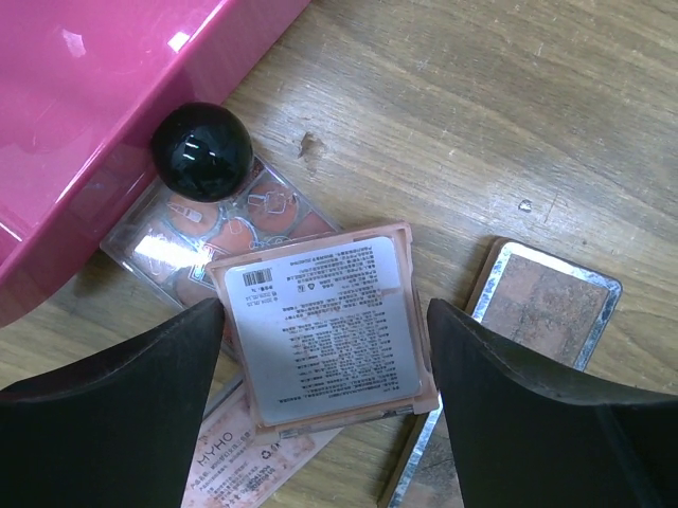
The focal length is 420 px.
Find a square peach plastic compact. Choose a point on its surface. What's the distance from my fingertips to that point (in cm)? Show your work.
Where the fingertips would meet: at (323, 311), depth ~ 14.9 cm
Square peach plastic compact: at (331, 338), depth ~ 14.5 cm
Forward = object depth - fingertip depth = 14.5 - 14.9 = -0.4 cm
Right of the fingertips ~ 0.3 cm
Down from the fingertips ~ 0.9 cm
Straight-line distance = sqrt(forward**2 + right**2 + down**2) = sqrt((-0.4)**2 + 0.3**2 + 0.9**2) = 1.0 cm
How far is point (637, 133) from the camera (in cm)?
15.9
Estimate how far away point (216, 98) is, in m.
0.14
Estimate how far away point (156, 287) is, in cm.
15.6
